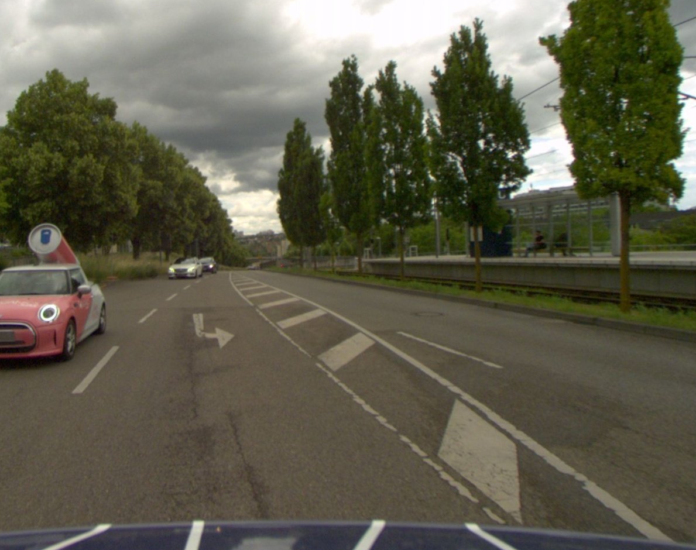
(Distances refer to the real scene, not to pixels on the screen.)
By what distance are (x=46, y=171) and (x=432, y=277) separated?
21.9 m

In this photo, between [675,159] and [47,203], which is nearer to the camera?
[675,159]

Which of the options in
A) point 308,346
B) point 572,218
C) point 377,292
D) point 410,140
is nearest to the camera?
point 308,346

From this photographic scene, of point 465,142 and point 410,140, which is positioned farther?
point 410,140

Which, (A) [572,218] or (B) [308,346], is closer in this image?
(B) [308,346]

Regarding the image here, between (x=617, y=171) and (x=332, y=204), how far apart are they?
67.9 feet

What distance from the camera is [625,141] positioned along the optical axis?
12.2 metres

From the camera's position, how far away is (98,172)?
22797 mm

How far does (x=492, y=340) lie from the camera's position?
1007 cm

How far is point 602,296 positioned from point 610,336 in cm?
1012

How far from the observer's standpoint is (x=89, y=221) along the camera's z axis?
81.8 ft

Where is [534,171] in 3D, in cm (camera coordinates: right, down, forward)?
(498, -302, 1739)

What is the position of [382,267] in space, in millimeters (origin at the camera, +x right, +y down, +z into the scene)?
(2010, -676, 43637)

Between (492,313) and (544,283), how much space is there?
39.5 feet

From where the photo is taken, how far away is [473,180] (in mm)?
17199

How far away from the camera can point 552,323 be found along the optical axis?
1231 cm

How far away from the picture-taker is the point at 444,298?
16405mm

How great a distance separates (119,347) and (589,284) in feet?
60.9

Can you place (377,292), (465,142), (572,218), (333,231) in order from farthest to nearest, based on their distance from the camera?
(333,231) > (572,218) > (377,292) > (465,142)

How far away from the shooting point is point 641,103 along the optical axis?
12.1m

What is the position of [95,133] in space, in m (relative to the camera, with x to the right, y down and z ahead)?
(-13.40, -7.53, 25.66)

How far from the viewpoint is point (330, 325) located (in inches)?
465

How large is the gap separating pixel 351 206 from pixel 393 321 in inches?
625
